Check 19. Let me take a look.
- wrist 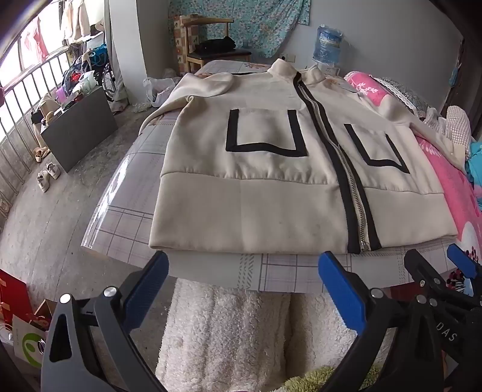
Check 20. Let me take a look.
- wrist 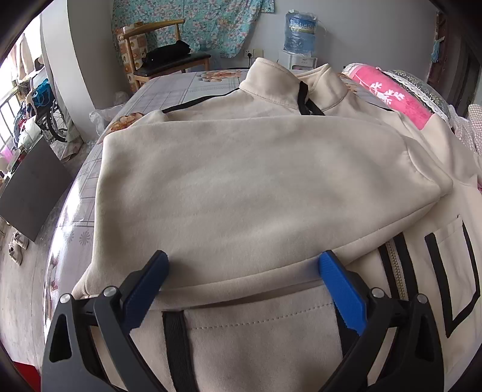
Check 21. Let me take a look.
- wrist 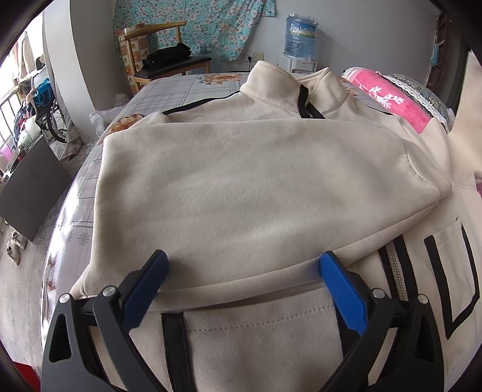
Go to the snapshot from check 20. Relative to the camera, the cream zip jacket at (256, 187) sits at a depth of 14.3 cm.
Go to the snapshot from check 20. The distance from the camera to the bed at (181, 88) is 30.5 cm.
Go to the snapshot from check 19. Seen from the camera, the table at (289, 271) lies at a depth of 16.7 cm.
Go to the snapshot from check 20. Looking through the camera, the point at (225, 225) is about 12.4 cm away.
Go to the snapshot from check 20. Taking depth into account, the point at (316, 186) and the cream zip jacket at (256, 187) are 5.0 cm apart.
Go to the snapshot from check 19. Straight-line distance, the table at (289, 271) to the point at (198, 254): 8.9 cm.
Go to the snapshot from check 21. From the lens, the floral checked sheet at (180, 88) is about 31.8 cm away.
